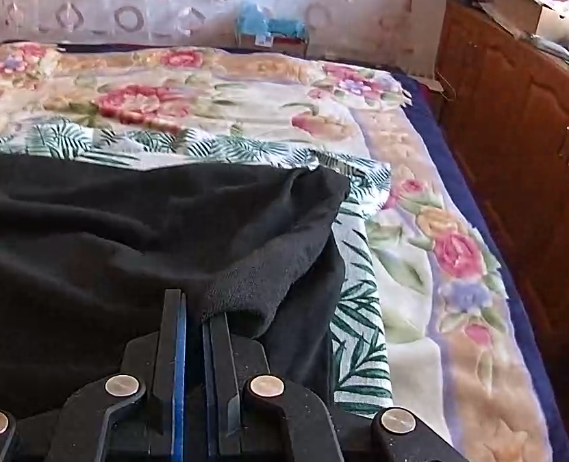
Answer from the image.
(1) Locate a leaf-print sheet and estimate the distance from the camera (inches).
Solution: column 359, row 313, 9.1 in
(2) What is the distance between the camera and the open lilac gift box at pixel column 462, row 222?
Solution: no open lilac gift box visible
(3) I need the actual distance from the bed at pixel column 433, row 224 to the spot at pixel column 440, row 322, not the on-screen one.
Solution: 8.9 in
